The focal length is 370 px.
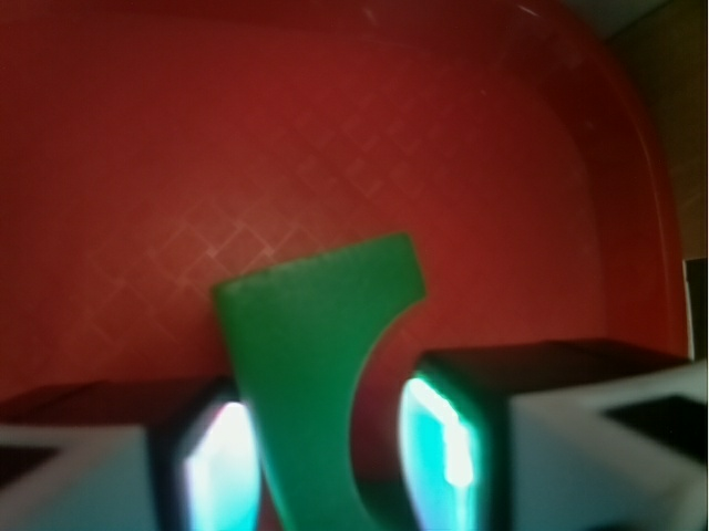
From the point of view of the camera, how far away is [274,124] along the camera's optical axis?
0.082 m

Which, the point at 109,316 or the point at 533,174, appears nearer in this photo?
the point at 109,316

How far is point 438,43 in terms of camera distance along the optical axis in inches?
3.62

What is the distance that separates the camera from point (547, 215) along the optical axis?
99 mm

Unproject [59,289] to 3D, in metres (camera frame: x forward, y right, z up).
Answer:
(0.067, -0.054, -0.004)

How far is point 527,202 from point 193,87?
0.289 feet

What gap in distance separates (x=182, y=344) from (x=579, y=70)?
0.394ft

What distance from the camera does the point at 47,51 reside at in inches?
2.73

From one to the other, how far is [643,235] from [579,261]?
0.056 feet

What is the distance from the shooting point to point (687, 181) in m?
0.087

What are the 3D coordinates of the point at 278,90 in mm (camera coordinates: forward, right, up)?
(82, -13, 41)

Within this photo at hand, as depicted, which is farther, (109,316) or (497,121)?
(497,121)

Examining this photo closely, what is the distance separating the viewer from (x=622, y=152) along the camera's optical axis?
0.094m

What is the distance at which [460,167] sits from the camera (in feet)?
0.305

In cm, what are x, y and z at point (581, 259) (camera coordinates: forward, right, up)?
(10.0, 6.9, 0.3)

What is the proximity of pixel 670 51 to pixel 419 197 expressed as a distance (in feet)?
0.265

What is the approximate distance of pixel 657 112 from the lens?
0.091 meters

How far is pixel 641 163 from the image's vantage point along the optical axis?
91 mm

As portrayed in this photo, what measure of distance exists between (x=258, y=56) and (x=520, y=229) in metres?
0.078

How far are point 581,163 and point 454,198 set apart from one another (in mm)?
44

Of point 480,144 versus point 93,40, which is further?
point 480,144
